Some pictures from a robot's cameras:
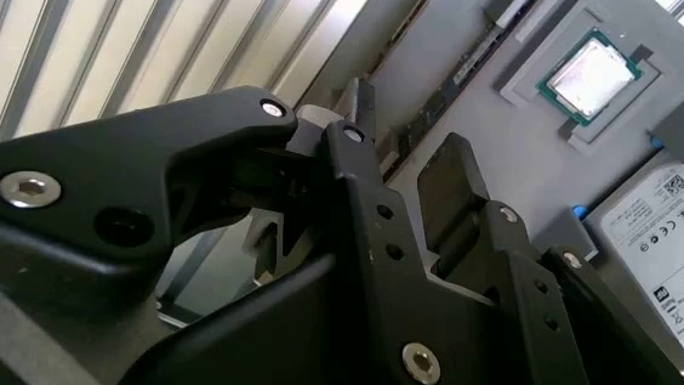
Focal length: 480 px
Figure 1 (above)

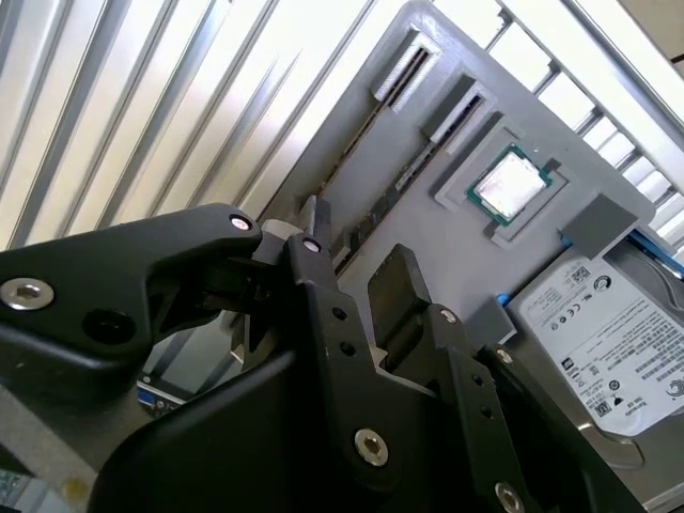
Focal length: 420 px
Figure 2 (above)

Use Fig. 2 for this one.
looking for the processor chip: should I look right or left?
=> Right.
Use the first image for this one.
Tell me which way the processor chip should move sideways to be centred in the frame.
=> Left.
